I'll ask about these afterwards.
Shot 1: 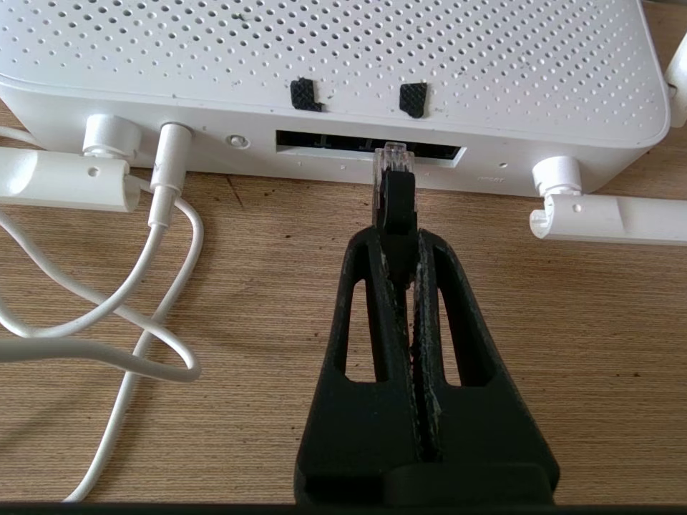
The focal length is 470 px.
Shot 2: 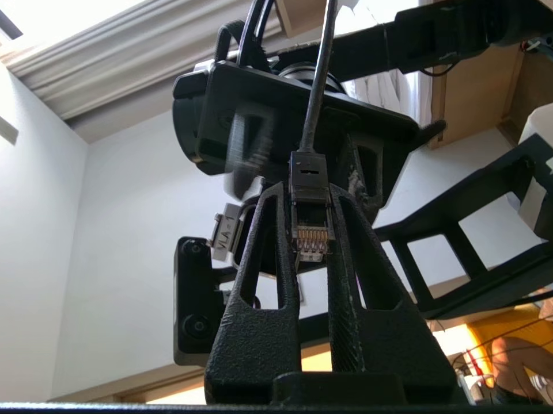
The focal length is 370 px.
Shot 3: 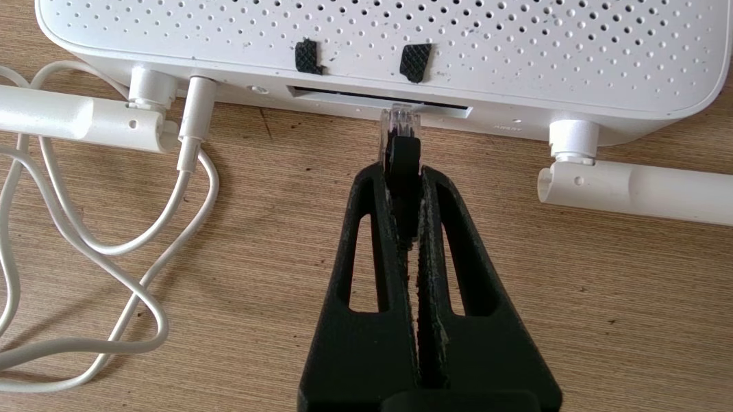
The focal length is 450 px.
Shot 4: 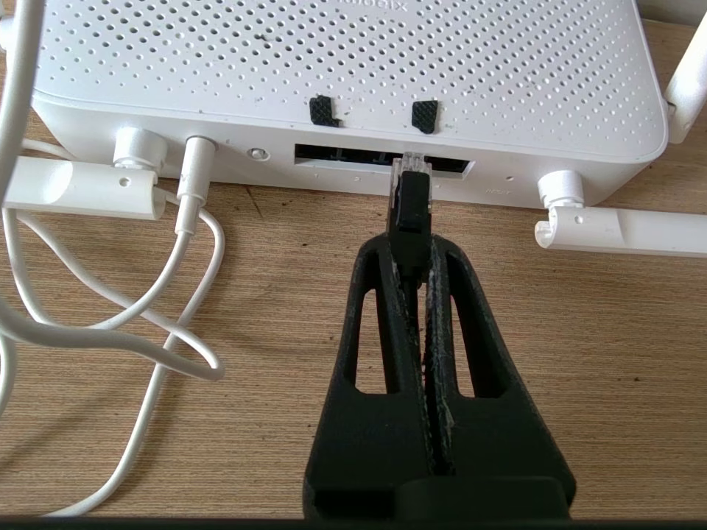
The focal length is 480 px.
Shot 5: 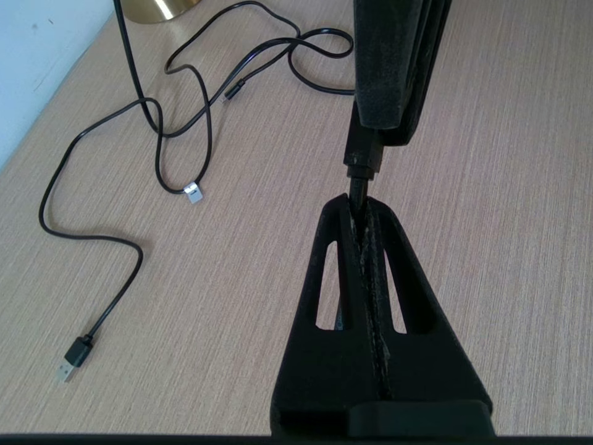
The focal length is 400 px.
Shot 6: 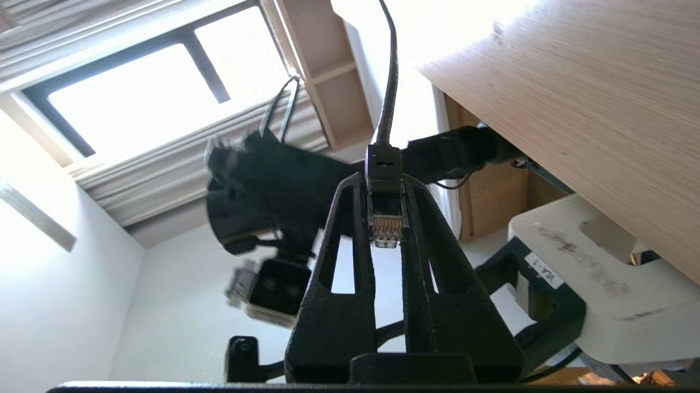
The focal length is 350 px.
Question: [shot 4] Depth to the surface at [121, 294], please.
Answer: ~138 mm.

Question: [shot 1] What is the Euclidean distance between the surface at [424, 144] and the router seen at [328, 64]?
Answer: ~35 mm.

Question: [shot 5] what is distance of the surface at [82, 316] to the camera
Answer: ~309 mm.

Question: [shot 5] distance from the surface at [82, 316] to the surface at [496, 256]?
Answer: ~301 mm.

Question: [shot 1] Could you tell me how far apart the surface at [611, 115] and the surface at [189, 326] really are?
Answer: ~136 mm.

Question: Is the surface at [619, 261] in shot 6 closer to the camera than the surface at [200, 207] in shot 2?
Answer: Yes.

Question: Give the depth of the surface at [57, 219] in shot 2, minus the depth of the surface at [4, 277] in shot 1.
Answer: 2216 mm.

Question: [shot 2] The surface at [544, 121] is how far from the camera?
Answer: ~275 mm.

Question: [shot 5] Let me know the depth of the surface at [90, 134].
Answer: ~390 mm.

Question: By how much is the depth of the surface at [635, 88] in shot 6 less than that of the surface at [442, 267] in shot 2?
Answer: 1214 mm.

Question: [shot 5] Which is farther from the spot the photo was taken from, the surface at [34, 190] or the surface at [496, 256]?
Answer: The surface at [34, 190].

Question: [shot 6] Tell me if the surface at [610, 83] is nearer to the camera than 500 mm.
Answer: Yes.

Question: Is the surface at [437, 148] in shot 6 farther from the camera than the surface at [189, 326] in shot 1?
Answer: Yes.

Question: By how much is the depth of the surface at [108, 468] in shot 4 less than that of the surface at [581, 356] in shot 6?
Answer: 174 mm.

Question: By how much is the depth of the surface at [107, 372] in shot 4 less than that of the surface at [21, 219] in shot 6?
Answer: 1860 mm.

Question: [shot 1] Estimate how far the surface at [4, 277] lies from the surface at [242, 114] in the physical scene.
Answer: ~81 mm.

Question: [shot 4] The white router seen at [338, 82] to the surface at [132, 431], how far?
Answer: ~112 mm.

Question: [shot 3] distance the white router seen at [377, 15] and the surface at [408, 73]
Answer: ~19 mm.

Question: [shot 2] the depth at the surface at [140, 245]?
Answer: ~2184 mm.

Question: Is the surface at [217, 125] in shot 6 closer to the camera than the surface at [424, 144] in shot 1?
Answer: No.

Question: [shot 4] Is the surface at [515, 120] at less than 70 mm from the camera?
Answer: No.

